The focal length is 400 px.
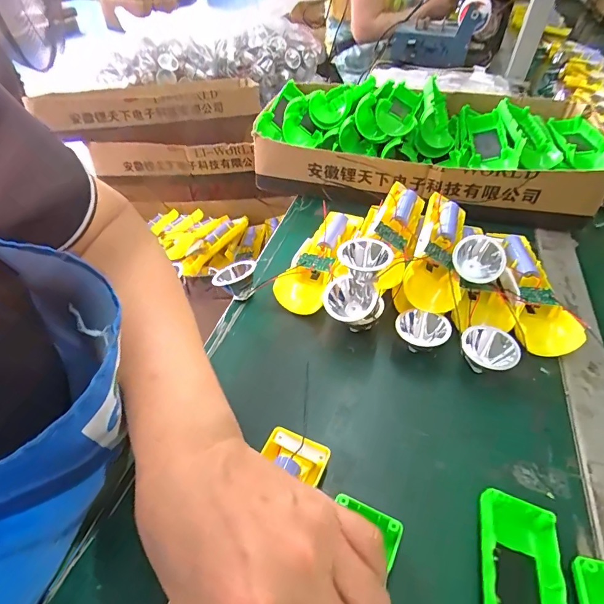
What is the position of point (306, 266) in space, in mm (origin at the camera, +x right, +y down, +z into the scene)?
(5, -35, 391)

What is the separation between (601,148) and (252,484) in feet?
1.75

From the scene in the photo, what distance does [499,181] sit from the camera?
448 mm

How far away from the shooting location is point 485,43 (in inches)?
39.77

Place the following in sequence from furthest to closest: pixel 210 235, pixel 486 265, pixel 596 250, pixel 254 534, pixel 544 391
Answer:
pixel 210 235 → pixel 596 250 → pixel 486 265 → pixel 544 391 → pixel 254 534

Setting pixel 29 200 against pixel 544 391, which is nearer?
pixel 29 200

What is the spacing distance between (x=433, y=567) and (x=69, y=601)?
21.5 centimetres

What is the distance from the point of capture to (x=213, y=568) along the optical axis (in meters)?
0.15

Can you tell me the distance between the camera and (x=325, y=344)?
1.161ft

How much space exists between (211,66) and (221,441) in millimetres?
1088

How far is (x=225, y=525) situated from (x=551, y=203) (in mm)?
475

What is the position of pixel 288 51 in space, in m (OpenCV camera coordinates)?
(-0.036, -0.659, 1.049)

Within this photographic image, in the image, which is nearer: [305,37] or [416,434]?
[416,434]

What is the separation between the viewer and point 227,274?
0.40 meters

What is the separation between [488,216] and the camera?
0.50 m

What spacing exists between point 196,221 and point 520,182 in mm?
521

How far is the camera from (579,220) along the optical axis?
1.511 feet

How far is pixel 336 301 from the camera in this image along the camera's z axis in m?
0.34

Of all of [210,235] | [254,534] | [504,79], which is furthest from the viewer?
[504,79]

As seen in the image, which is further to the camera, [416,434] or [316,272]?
[316,272]

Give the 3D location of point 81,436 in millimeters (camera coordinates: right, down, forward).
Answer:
(-99, 60, 179)

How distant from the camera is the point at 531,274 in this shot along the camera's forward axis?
1.249 ft

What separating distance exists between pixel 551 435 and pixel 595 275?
0.44m
